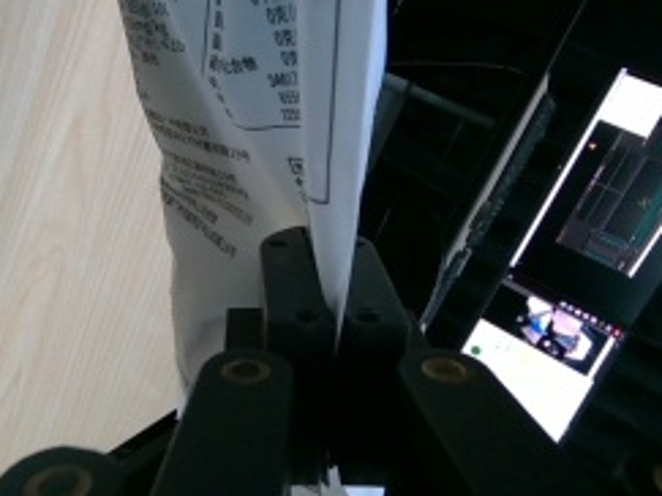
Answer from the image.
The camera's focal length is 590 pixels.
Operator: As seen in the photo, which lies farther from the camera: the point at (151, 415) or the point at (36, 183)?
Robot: point at (151, 415)
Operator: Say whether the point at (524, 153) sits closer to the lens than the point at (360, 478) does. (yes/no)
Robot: No.
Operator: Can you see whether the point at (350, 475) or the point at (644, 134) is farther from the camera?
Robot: point at (644, 134)
